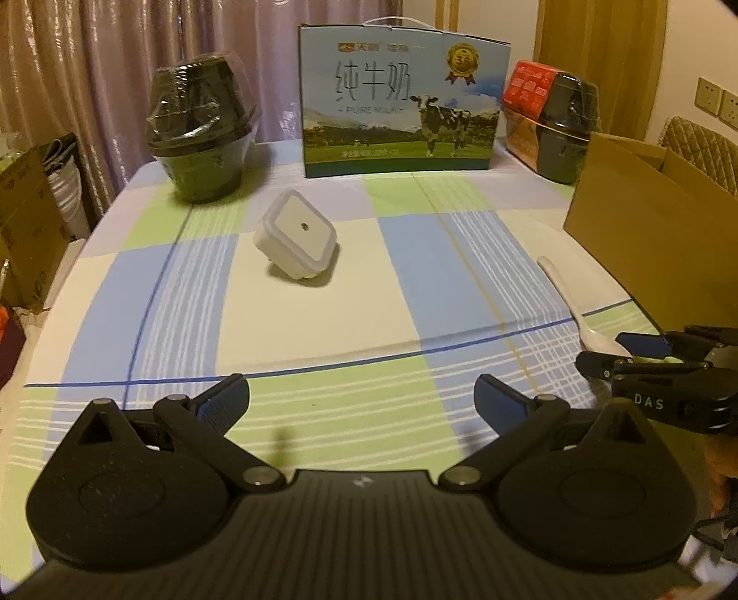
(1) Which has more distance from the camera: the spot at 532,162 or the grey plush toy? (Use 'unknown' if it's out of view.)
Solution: unknown
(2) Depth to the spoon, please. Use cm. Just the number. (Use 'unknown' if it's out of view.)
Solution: 26.9
